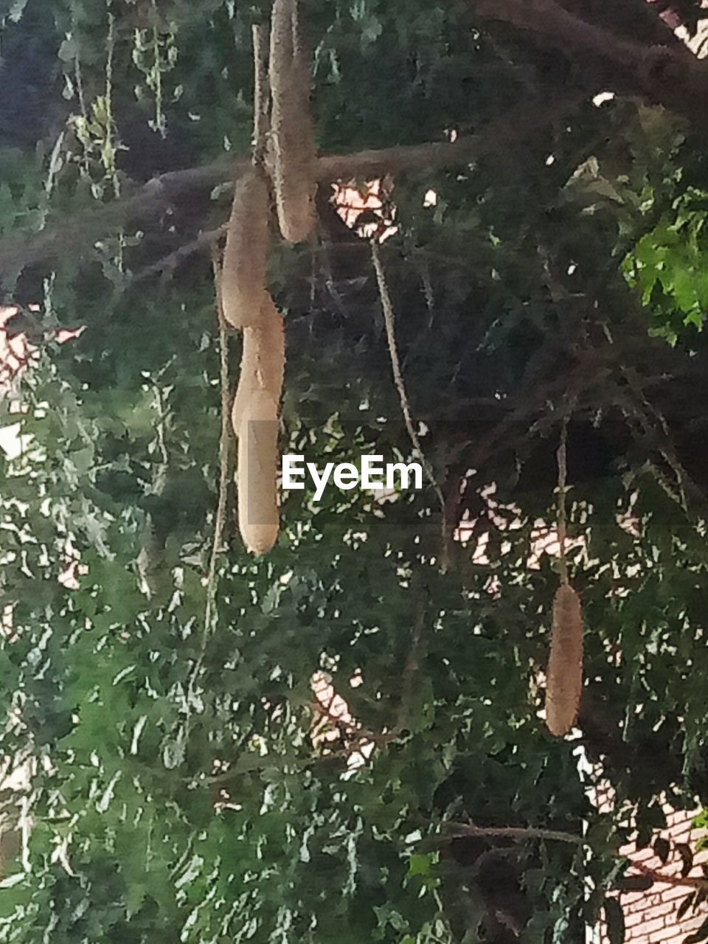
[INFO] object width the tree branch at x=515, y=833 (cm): 3.2
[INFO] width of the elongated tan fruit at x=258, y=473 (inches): 3.9
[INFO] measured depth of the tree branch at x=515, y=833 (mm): 4274
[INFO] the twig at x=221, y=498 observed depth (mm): 4114
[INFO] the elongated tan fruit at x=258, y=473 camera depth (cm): 412.9
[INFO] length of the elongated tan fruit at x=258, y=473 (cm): 40.6
